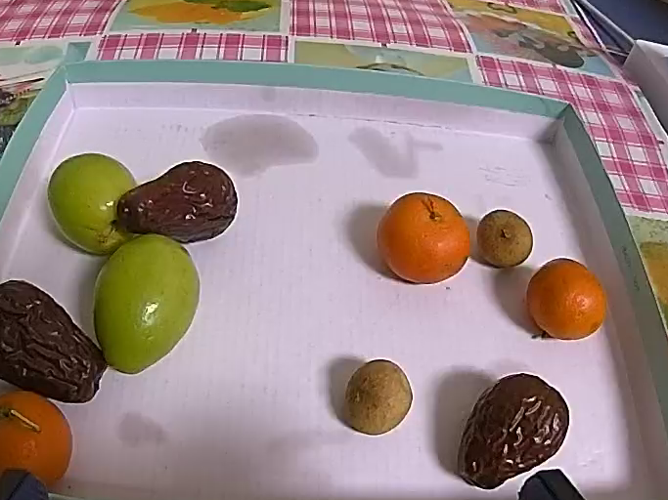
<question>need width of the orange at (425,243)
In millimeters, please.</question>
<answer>39 mm</answer>
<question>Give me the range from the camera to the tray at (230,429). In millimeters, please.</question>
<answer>216 mm</answer>
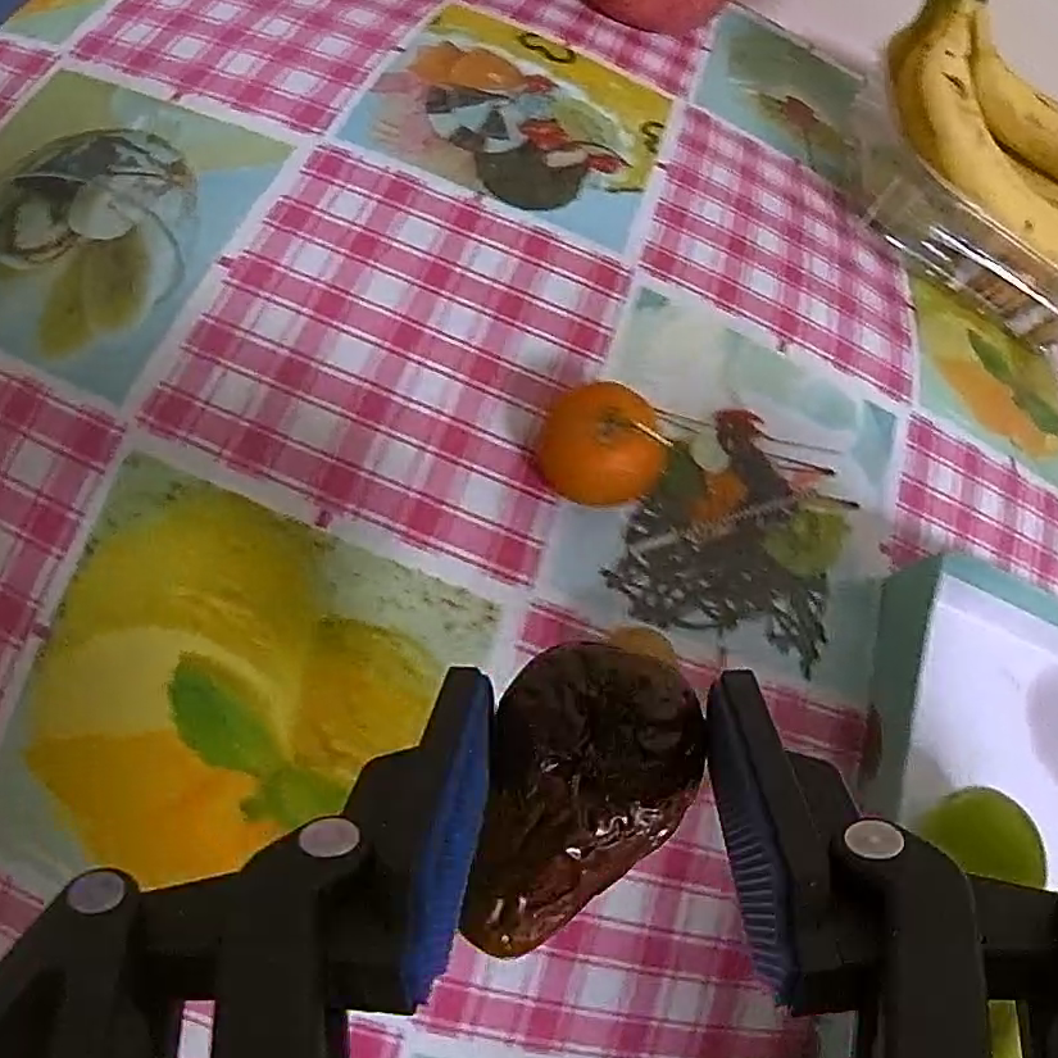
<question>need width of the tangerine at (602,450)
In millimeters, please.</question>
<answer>35 mm</answer>
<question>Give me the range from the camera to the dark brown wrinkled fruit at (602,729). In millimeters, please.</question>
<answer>112 mm</answer>
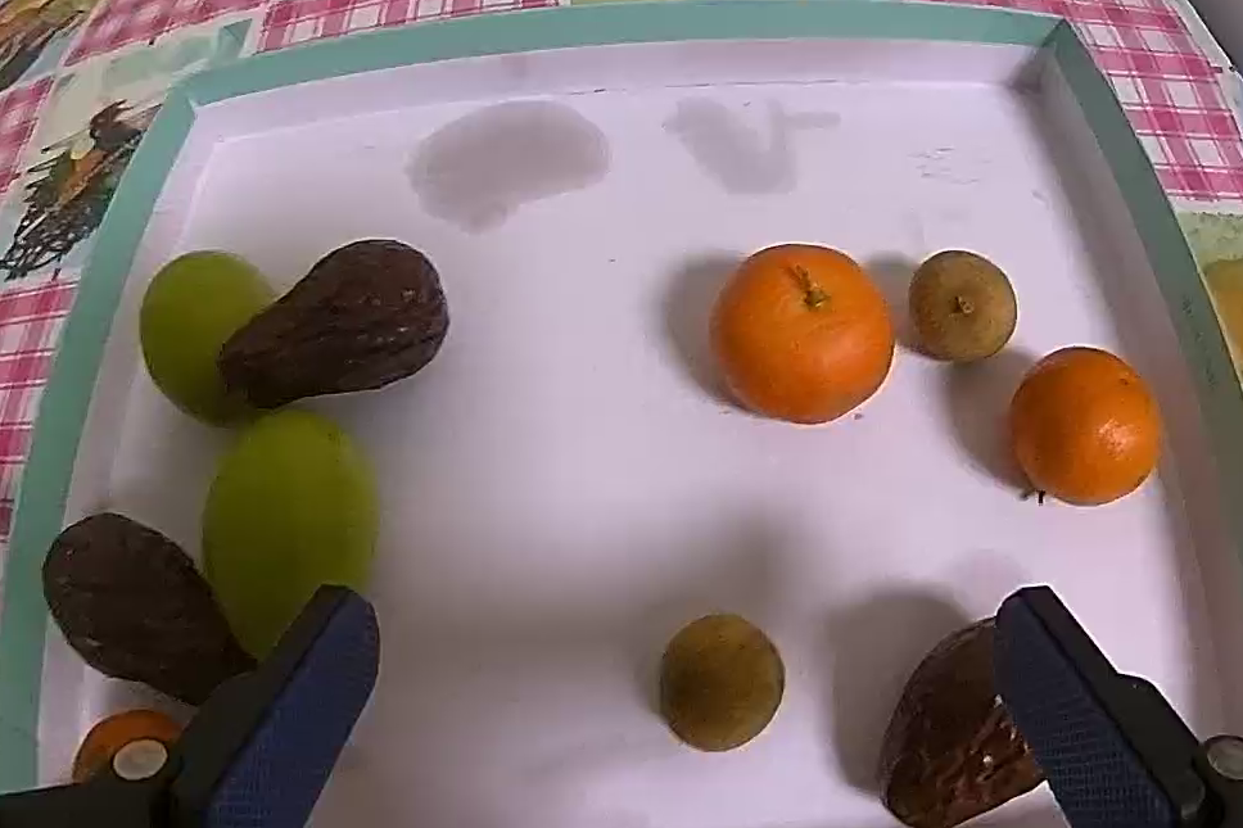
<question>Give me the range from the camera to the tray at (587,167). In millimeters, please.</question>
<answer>218 mm</answer>
